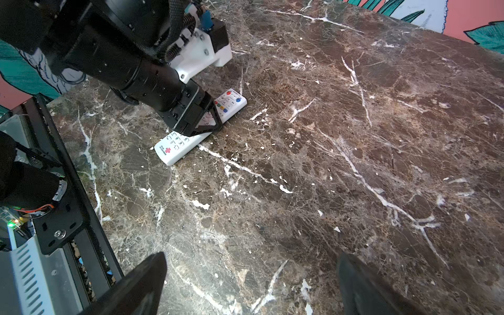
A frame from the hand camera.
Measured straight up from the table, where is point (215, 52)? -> ~12 cm
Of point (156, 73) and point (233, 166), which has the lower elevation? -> point (233, 166)
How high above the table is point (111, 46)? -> ~18 cm
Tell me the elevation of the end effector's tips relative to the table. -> ~16 cm
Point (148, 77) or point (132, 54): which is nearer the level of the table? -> point (148, 77)
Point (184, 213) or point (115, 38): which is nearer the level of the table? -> point (184, 213)
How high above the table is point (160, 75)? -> ~13 cm
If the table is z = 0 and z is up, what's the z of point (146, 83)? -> ~14 cm
